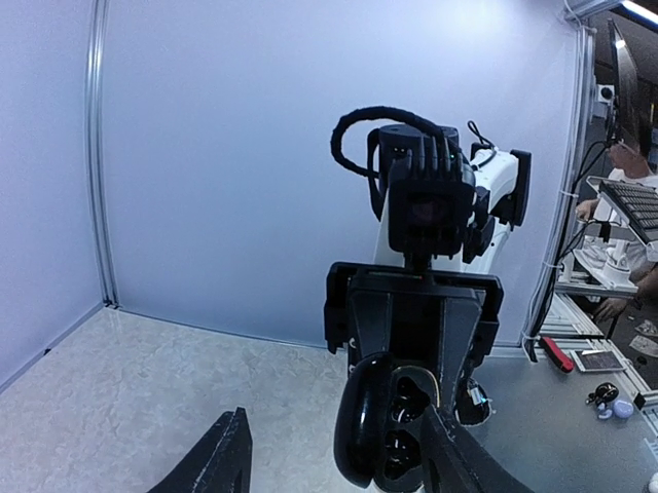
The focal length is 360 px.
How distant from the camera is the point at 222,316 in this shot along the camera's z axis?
2.629ft

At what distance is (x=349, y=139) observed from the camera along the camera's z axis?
644mm

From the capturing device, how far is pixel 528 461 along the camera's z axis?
432mm

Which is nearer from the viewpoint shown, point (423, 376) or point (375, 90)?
point (423, 376)

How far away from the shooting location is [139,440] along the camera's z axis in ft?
1.428

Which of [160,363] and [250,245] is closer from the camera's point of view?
[160,363]

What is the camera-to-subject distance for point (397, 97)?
23.97 inches

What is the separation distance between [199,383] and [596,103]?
91.1cm

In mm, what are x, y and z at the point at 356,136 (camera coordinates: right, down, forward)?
(47, -202, 640)

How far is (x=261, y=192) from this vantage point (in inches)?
27.45

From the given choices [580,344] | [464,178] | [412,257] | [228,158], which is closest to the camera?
[464,178]

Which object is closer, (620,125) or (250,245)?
(620,125)

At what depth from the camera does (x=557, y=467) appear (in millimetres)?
413

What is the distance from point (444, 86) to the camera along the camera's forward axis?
591mm

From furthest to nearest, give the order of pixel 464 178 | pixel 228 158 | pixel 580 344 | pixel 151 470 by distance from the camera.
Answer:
pixel 580 344 > pixel 228 158 > pixel 151 470 > pixel 464 178

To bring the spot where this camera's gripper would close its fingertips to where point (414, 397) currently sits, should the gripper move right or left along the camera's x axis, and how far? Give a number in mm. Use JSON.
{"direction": "right", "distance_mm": 32}

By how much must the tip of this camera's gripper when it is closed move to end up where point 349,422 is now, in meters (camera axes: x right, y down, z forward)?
(0.005, 0.007, 0.016)

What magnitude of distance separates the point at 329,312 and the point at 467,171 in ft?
0.367

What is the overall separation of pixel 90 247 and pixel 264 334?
0.476m

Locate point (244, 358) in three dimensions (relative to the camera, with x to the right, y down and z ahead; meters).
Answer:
(-0.164, 0.213, 0.658)

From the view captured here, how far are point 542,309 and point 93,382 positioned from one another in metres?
0.905

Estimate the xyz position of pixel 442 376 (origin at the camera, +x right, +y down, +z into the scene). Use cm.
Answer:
(4.9, 5.6, 14.6)

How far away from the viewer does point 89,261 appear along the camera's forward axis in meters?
0.749

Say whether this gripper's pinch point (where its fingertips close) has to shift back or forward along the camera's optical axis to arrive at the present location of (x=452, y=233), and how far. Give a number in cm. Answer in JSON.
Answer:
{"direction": "forward", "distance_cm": 6.1}

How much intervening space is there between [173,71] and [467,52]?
57.2 cm

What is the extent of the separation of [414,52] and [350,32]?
0.123 meters

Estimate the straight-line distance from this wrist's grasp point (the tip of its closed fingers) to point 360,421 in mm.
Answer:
19
